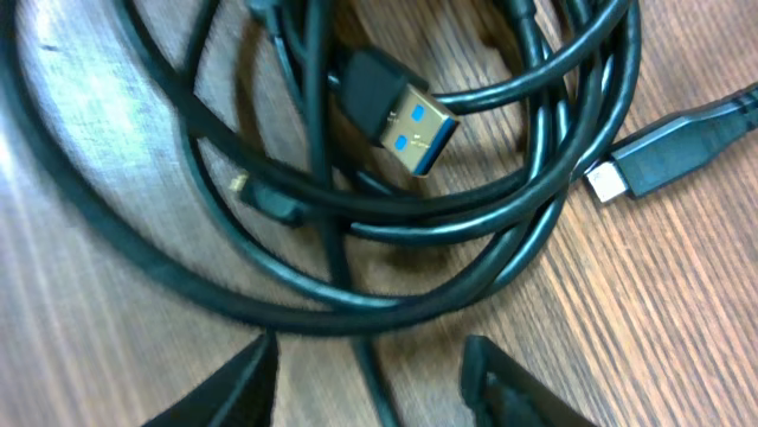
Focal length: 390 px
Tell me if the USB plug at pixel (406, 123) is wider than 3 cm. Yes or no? no
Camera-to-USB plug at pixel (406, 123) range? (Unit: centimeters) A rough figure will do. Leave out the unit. 8
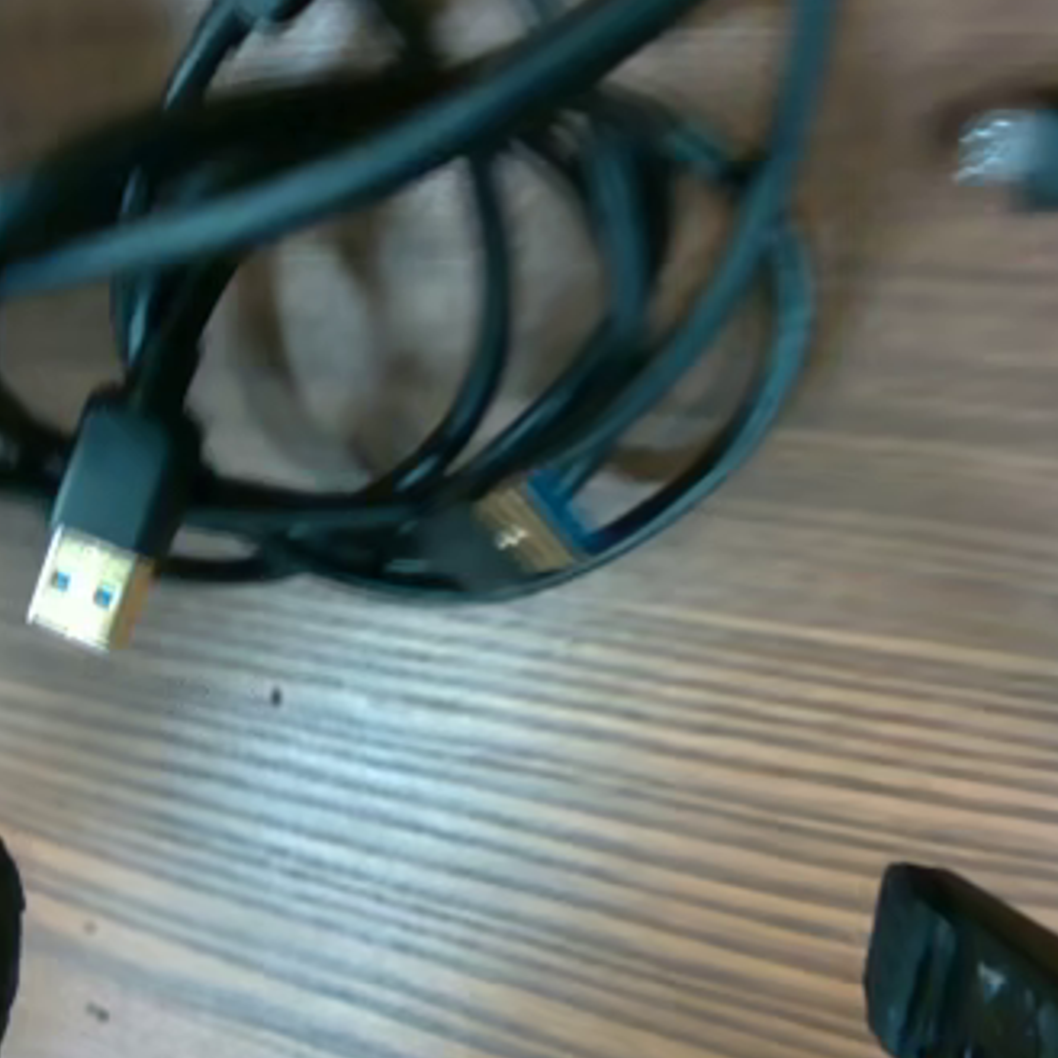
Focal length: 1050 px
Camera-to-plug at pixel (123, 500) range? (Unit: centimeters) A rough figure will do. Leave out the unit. 13
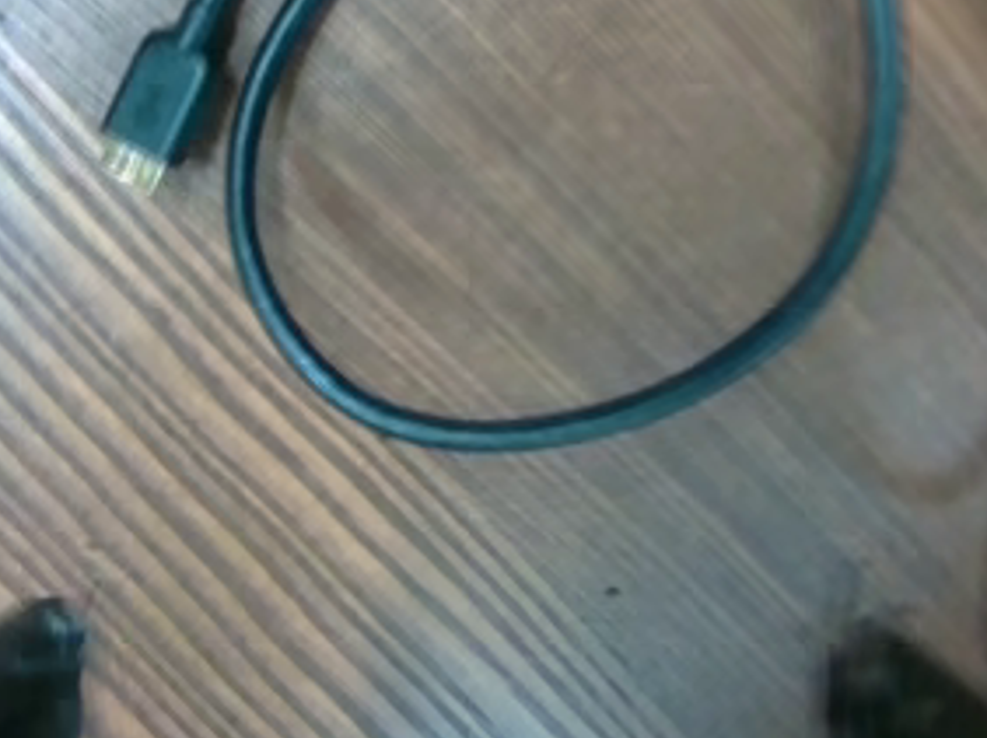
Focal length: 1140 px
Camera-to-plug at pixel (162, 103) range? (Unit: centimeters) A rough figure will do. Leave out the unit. 20
